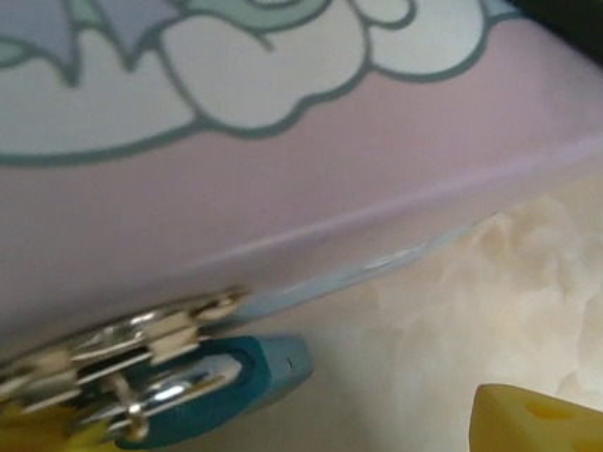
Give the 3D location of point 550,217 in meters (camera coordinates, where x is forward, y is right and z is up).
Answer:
(0.153, 0.069, 0.002)

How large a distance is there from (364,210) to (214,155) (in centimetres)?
1.2

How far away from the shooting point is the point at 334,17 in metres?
0.049

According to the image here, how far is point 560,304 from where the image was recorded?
5.63 inches

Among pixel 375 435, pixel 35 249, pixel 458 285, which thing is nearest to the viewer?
pixel 35 249

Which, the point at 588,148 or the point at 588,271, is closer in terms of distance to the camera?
the point at 588,148

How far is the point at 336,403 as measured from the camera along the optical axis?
113 millimetres

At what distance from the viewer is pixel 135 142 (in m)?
0.040

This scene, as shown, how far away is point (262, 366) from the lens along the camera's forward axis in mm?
82

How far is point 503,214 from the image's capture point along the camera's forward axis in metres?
0.146

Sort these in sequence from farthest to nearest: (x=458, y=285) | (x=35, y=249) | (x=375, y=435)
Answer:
(x=458, y=285) → (x=375, y=435) → (x=35, y=249)

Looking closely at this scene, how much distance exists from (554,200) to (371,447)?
0.292 ft

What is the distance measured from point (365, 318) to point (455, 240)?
34 mm

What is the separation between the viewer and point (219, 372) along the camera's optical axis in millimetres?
74

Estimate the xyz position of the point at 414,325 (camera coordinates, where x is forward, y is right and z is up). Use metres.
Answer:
(0.125, 0.026, -0.022)

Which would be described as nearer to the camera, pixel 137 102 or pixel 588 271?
pixel 137 102

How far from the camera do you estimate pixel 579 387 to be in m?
0.136

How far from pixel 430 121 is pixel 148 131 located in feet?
0.078

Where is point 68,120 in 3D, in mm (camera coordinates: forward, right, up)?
(39, -17, 8)

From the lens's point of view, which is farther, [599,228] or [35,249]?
[599,228]

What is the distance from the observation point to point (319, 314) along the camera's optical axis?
0.118 metres

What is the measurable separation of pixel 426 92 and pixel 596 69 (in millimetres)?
21

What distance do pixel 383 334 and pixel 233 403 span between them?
5.0 centimetres
